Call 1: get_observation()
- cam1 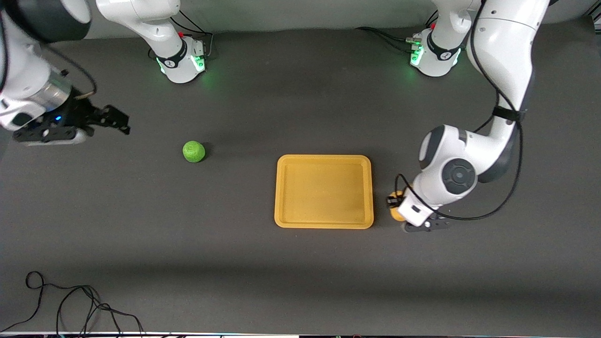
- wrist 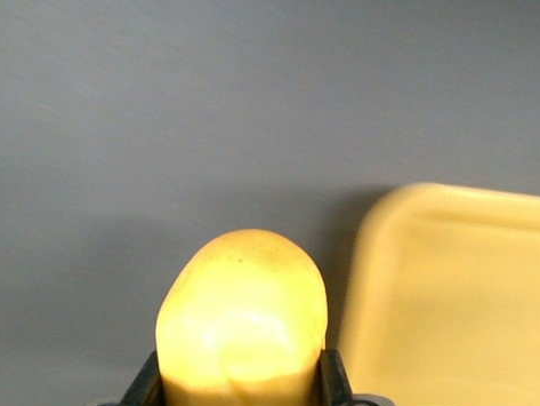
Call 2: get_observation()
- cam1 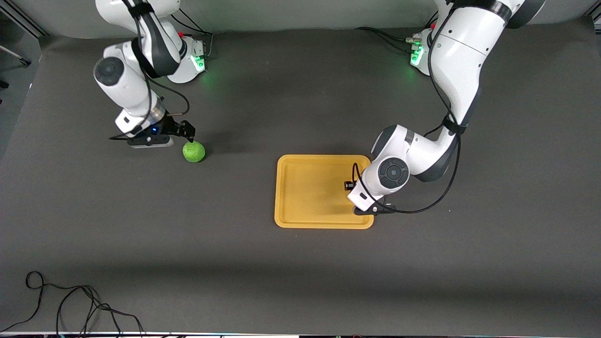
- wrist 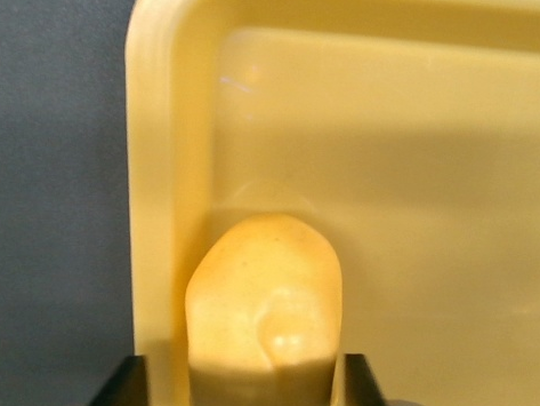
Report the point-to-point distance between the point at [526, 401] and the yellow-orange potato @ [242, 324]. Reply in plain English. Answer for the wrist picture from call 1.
Roughly 0.258 m.
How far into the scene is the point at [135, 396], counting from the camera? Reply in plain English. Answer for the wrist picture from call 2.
About 0.134 m.
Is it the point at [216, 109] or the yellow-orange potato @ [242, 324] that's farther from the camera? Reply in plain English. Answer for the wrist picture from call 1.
The point at [216, 109] is further.
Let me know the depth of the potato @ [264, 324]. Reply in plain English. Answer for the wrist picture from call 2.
Approximately 0.141 m.
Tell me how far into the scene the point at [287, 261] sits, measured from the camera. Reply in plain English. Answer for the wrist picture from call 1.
It's about 0.146 m away.
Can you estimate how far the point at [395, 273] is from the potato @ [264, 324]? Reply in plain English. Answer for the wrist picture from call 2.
~0.072 m
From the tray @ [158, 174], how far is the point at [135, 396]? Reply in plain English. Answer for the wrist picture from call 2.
Close to 0.071 m.
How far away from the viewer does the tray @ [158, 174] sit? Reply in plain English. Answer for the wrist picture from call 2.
About 0.147 m.
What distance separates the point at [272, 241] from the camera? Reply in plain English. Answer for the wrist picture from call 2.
0.150 m or so.
